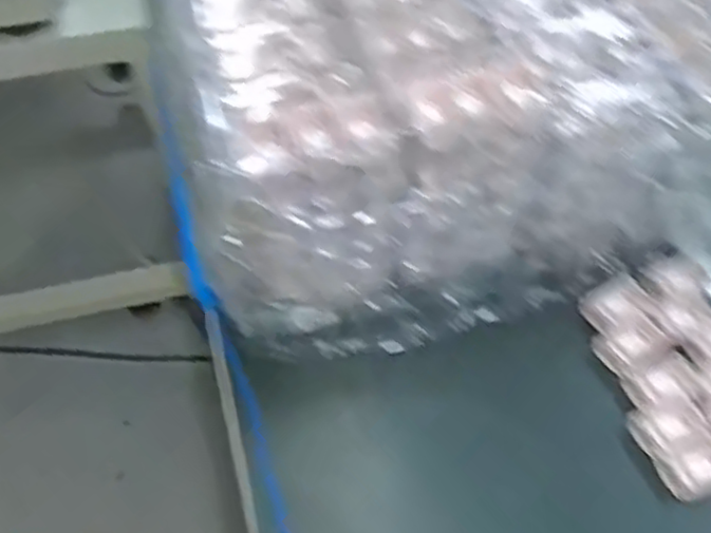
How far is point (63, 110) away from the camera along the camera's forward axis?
1390mm

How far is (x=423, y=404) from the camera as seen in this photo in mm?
431

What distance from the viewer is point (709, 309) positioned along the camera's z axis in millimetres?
437

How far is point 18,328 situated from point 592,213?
95.9 centimetres

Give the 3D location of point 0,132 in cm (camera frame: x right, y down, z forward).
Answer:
(-69.0, -26.3, 139.1)

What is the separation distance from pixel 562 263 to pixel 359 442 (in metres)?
0.160

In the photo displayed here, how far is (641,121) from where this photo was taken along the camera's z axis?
0.362 metres

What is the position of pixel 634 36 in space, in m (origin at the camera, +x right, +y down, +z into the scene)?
(0.156, -0.130, 0.401)

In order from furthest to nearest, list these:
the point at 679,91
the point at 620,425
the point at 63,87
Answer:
the point at 63,87, the point at 620,425, the point at 679,91

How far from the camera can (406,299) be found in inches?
16.15

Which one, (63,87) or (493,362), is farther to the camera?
(63,87)

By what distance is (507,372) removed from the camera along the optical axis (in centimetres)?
42.4

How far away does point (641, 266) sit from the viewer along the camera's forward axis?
44.5 cm

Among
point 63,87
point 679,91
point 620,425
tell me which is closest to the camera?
point 679,91

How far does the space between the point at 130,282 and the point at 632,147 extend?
92.0 centimetres

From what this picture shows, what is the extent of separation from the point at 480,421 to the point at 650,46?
9.12 inches

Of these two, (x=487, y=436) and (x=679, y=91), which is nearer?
(x=679, y=91)

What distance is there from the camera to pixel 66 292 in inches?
44.05

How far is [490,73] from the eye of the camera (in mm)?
349

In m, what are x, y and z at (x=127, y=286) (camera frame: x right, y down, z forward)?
(-0.358, 0.029, 1.142)

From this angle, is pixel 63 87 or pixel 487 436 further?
pixel 63 87

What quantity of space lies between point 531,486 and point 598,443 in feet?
0.143

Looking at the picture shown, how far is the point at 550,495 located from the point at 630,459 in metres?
0.047
